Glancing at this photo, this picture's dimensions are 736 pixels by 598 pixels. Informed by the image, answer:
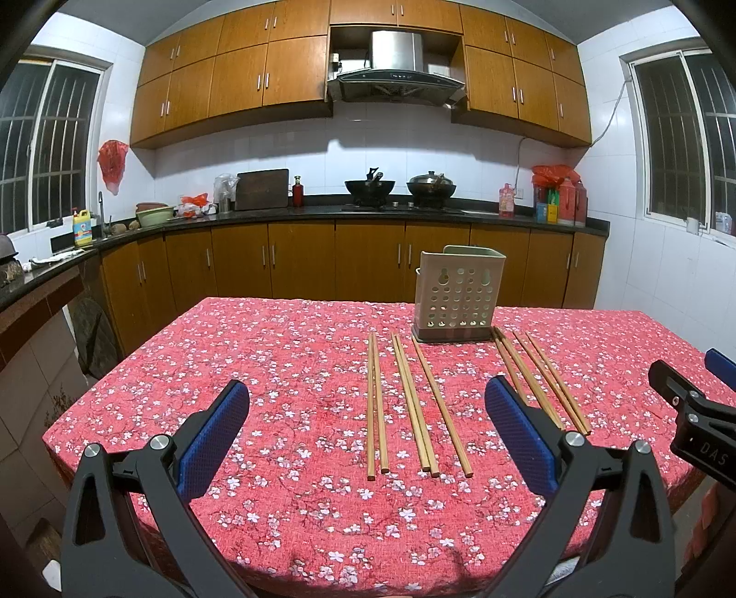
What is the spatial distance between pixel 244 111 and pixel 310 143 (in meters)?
0.570

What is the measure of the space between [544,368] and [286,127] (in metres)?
2.182

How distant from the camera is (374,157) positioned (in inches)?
74.24

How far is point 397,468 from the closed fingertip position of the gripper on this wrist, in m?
0.147

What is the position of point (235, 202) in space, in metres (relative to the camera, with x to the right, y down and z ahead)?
(-0.994, -0.723, 1.891)

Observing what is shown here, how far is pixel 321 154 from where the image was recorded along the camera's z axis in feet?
6.135

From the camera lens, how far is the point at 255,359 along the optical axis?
376 mm

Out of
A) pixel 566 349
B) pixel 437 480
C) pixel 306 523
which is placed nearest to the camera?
pixel 306 523

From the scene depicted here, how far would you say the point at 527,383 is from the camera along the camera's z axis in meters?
0.324

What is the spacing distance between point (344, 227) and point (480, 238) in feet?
2.553

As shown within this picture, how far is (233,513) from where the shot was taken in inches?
6.17

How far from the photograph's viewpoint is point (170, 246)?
1.488 meters

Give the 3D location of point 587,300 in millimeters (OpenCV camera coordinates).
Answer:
(1661, 11, 1674)

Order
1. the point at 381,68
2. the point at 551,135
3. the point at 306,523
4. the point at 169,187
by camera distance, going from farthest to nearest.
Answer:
the point at 169,187, the point at 551,135, the point at 381,68, the point at 306,523

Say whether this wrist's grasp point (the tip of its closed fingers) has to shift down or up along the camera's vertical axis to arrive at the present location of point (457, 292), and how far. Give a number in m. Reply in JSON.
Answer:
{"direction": "up", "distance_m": 0.044}

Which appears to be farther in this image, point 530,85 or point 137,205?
point 137,205

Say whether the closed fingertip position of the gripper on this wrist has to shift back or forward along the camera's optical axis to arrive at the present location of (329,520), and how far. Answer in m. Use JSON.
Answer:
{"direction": "forward", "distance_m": 0.035}

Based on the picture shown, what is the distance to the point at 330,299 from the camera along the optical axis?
1631 mm

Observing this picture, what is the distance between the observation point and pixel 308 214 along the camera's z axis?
1465 millimetres

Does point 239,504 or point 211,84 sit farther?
point 211,84

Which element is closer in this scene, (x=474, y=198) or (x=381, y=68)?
(x=381, y=68)

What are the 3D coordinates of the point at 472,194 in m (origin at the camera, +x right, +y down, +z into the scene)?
(0.809, -0.801, 1.973)

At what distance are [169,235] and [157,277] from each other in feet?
0.914

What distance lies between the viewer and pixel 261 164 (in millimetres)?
1876

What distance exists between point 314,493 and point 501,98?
214.7 cm

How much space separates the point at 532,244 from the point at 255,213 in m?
1.759

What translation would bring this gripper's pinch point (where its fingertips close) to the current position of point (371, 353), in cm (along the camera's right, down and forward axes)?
(0.7, 4.4, 27.5)
